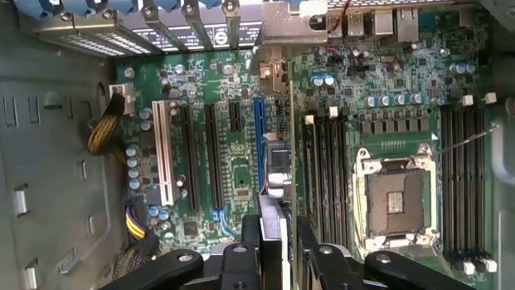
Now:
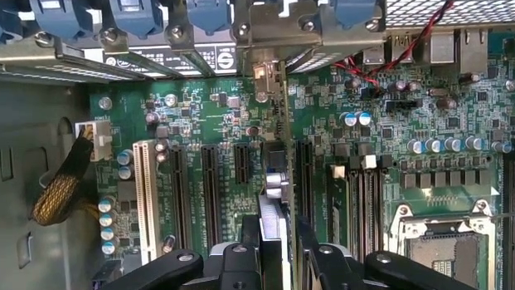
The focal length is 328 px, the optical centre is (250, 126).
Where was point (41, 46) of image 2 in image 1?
[105, 18]
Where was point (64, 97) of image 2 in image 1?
[99, 67]
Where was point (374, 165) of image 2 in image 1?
[336, 114]
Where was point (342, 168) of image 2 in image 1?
[311, 116]
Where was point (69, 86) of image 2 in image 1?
[103, 59]
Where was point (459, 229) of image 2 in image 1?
[407, 167]
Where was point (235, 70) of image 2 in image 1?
[228, 45]
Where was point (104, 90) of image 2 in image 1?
[128, 63]
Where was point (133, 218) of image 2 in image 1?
[152, 161]
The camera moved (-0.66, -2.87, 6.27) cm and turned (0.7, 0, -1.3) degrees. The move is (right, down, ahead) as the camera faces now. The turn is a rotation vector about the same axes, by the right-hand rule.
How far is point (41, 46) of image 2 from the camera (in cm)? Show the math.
Match in image 1: (105, 18)
Lens distortion: small
Corrected for the turn = (105, 18) rotated by (-0.7, 0, 1.3) degrees = (108, 19)
Parallax in x = 108 - 41 = 67 px
Pixels from centre = 108 - 250 = -142 px
Depth = (focal length * move right - pixels from centre * move ahead) / parallax = (328 * (-0.66) - (-142) * 6.27) / 67 = (-216.48 - (-890.34)) / 67 = 673.86 / 67 = 10.1 cm
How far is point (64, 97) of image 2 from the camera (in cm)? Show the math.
Match in image 1: (99, 67)
Lens distortion: small
Corrected for the turn = (99, 67) rotated by (-0.7, 0, 1.3) degrees = (101, 68)
Parallax in x = 101 - 64 = 37 px
Pixels from centre = 101 - 250 = -149 px
Depth = (focal length * move right - pixels from centre * move ahead) / parallax = (328 * (-0.66) - (-149) * 6.27) / 37 = (-216.48 - (-934.23)) / 37 = 717.75 / 37 = 19.4 cm
